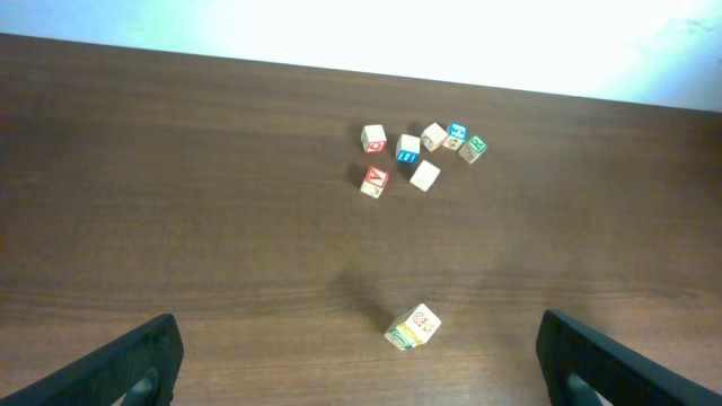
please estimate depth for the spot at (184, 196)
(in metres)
Around 0.494 m
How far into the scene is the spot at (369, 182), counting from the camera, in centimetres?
Around 53.1 cm
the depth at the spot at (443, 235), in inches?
Around 21.9 in
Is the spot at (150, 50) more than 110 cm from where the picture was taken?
No
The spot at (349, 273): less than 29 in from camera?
Yes
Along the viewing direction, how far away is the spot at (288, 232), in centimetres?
Around 50.3 cm
